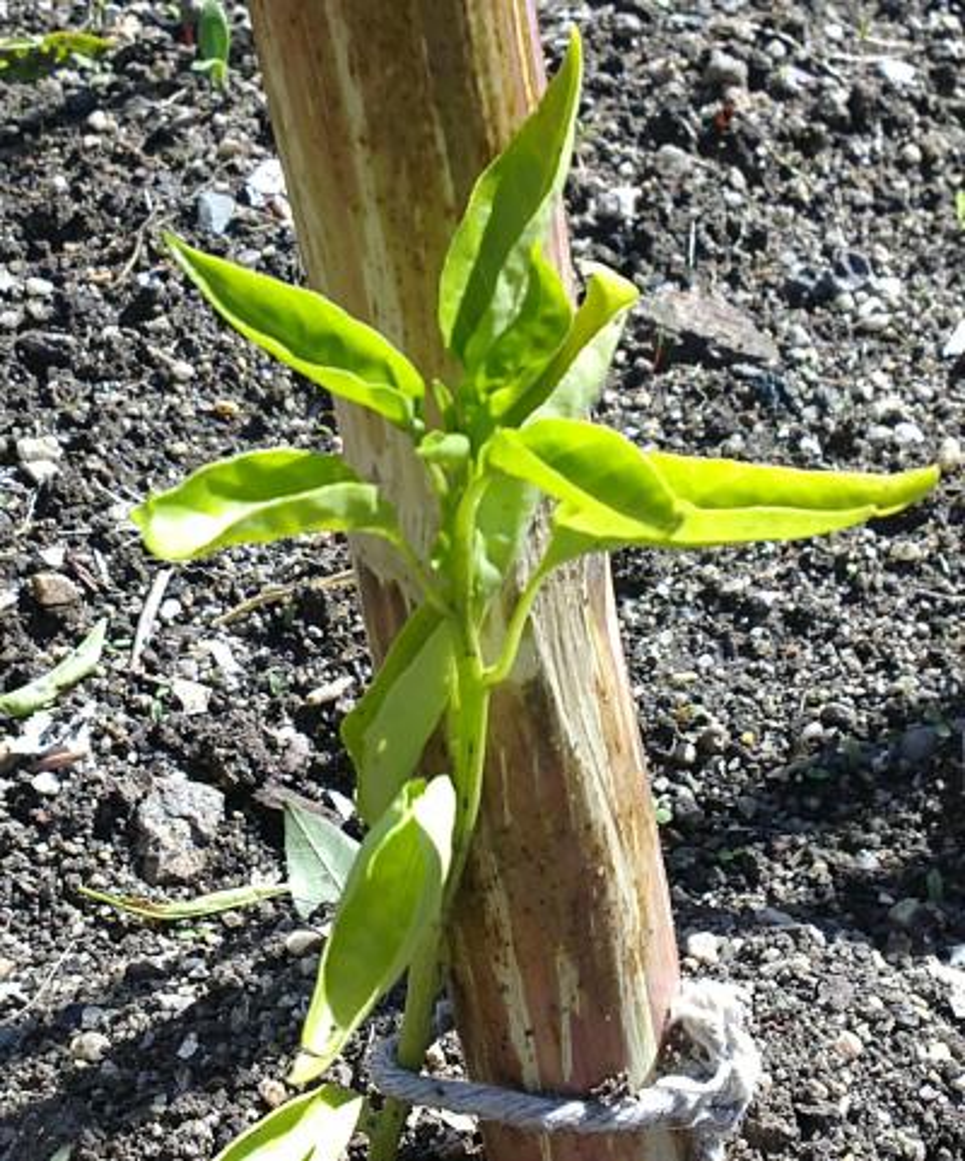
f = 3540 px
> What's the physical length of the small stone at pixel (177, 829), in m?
0.027m
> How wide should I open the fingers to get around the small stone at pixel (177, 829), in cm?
1.9cm
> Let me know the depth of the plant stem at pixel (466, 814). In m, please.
0.655m
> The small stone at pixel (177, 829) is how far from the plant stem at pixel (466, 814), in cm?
23.4cm
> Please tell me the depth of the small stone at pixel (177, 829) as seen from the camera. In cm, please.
87.6cm
